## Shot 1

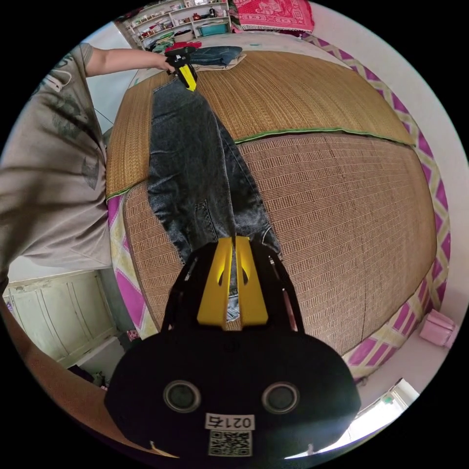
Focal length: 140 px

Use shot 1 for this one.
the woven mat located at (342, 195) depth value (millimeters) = 230
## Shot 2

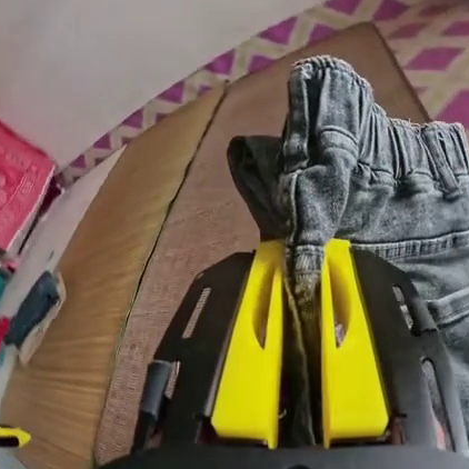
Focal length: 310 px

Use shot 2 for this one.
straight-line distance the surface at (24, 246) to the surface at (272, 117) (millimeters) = 2633
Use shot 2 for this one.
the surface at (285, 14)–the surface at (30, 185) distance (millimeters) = 2604
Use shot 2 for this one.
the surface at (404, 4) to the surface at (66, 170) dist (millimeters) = 3100
